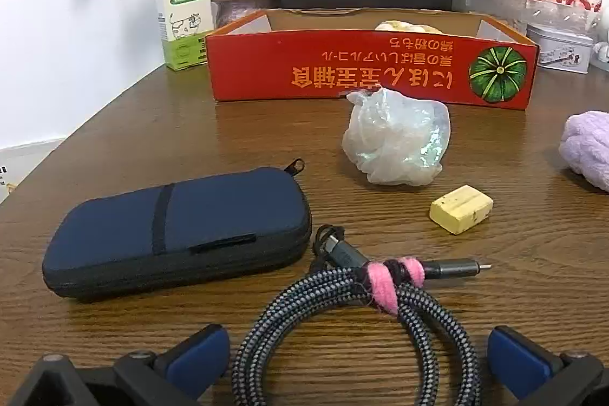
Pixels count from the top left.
Is the plastic bag located at (396, 136)'s width bigger than 4 in? (yes/no)
Answer:
No.
Q: distance between the plastic bag located at (396, 136) and the small yellow block located at (459, 210)? (in inches)
Answer:
2.0 in.
For the plastic bag located at (396, 136) and the navy zip pouch located at (231, 224), which is farther from the camera?
Answer:
The plastic bag.
